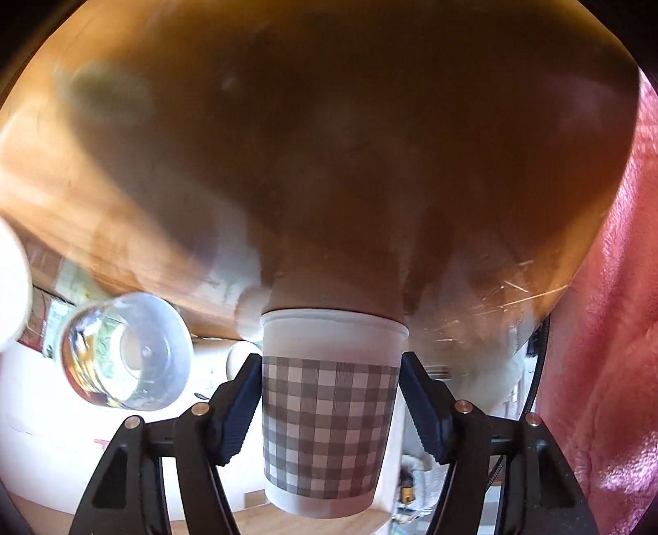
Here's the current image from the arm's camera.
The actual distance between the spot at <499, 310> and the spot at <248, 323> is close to 4.9 inches.
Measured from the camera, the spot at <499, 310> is 3.2 inches away.
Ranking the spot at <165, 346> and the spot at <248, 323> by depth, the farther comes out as the spot at <248, 323>.
